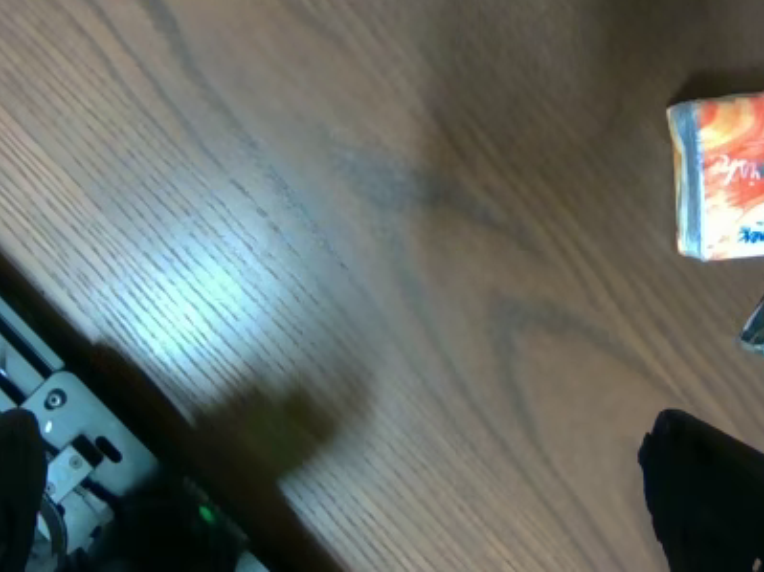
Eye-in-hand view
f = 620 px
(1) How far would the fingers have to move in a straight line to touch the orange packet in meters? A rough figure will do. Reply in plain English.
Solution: My estimate: 0.26 m.
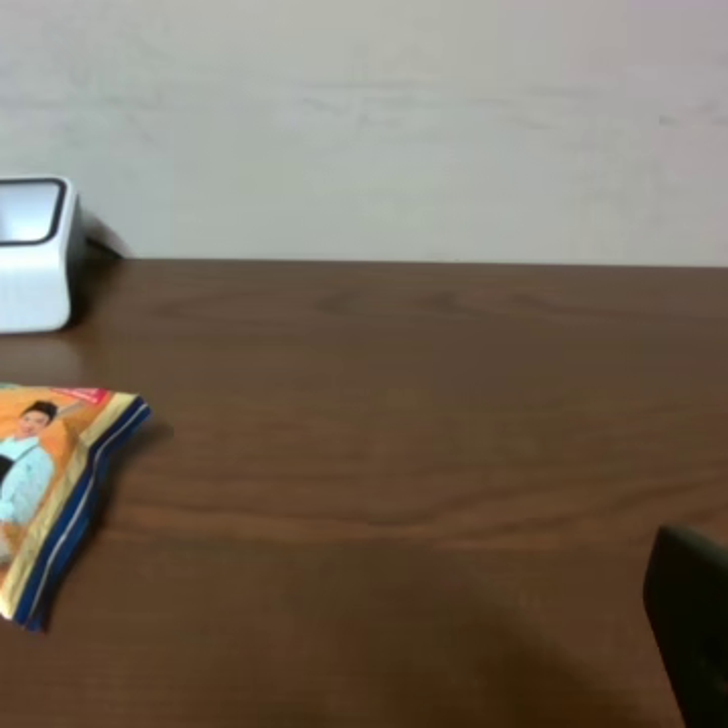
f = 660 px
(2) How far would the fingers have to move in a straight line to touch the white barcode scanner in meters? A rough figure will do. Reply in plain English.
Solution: My estimate: 0.44 m.
